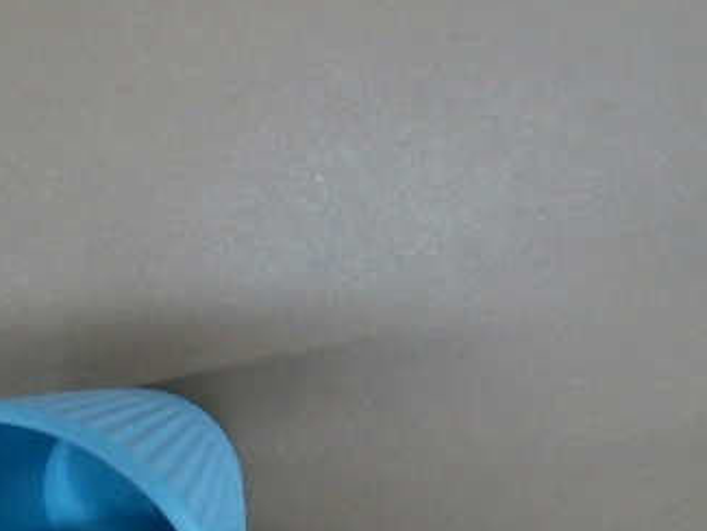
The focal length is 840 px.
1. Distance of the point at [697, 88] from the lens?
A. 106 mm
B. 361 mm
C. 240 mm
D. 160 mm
C. 240 mm
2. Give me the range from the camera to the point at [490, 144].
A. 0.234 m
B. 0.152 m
A. 0.234 m
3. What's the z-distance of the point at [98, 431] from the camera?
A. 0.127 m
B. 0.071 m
A. 0.127 m
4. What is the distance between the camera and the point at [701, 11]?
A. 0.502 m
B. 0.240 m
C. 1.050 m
B. 0.240 m
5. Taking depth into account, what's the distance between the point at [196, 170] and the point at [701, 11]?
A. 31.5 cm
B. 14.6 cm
B. 14.6 cm
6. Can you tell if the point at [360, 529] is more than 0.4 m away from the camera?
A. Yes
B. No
B. No
